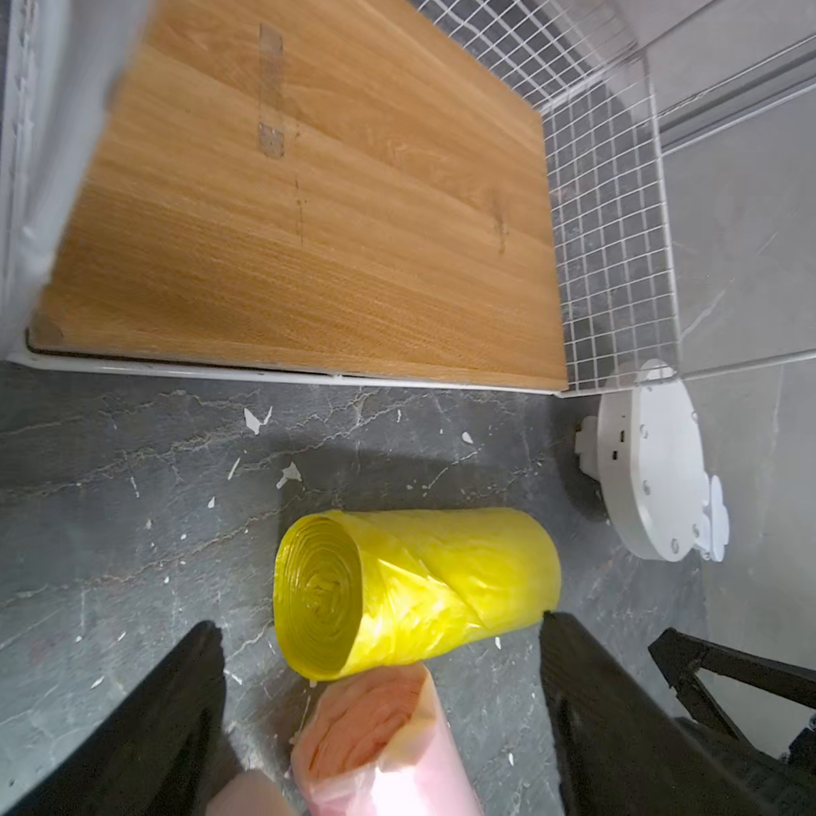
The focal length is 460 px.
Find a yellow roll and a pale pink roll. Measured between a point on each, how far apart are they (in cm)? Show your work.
Yellow roll: at (397, 585), depth ≈ 14.0 cm
Pale pink roll: at (375, 755), depth ≈ 14.6 cm
Offset across the image ≈ 5.4 cm
Depth offset = 14.6 - 14.0 = 0.6 cm
Total distance = sqrt(offset across the image^2 + depth offset^2) = sqrt(5.4^2 + 0.6^2) = 5.4 cm
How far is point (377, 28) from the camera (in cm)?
22.5
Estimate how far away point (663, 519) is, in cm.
29.1
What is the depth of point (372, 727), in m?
0.16
